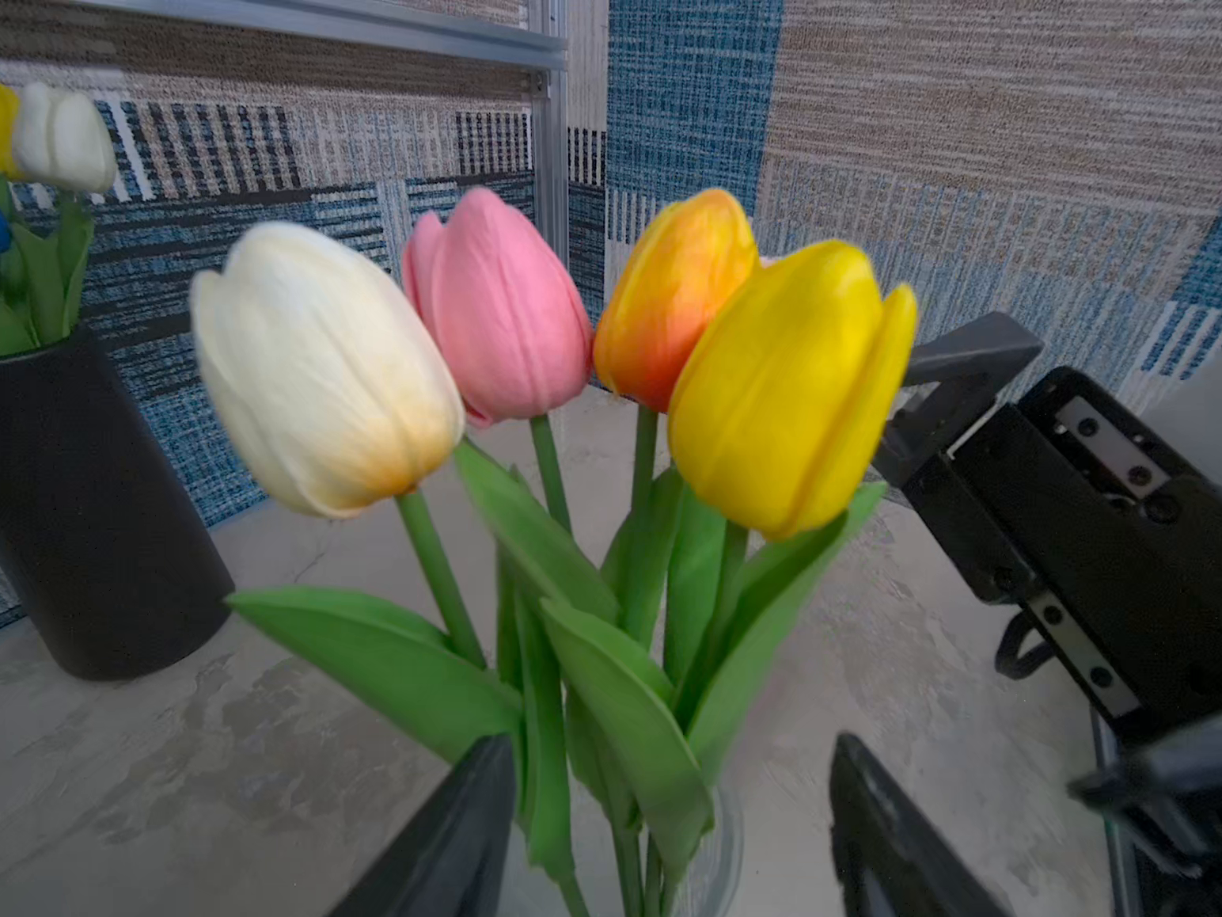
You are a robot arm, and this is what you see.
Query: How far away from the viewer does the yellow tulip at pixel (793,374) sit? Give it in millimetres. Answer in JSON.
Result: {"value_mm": 89}
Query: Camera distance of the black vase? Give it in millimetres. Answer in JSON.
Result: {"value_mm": 303}
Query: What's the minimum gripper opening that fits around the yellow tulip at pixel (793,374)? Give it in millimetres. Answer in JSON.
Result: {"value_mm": 36}
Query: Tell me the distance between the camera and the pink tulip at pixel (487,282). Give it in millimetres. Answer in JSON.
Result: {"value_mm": 102}
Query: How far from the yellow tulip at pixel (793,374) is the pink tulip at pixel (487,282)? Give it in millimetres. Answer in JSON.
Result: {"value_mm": 60}
